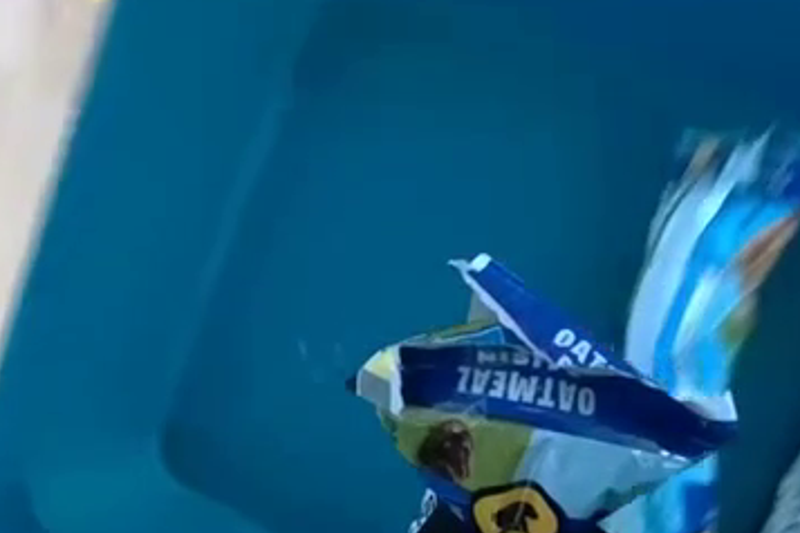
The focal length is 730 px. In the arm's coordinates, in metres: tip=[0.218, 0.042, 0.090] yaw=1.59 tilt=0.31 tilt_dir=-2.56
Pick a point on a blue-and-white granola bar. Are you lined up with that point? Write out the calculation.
Blue-and-white granola bar: pixel (541, 393)
Going straight down, the gripper lands at: (518, 409)
Gap right in the picture: about 0.007 m
Gap up in the picture: about 0.019 m
Picture right, in the arm's axes = (cos(yaw), sin(yaw)) = (cos(1.59), sin(1.59)) = (-0.019, 1.000)
Picture up, in the arm's axes = (-sin(yaw), cos(yaw)) = (-1.000, -0.019)
Move = gap right * picture right + gap up * picture up = 0.007 * (-0.019, 1.000) + 0.019 * (-1.000, -0.019) = (-0.019, 0.007) m
Target = tip + move = (0.218, 0.042) + (-0.019, 0.007) = (0.199, 0.049) m
Distance to move = sqrt((-0.019)^2 + 0.007^2) = 0.02025 m
Lined up (within 0.02 m)? 0.02025 >= 0.02, so no
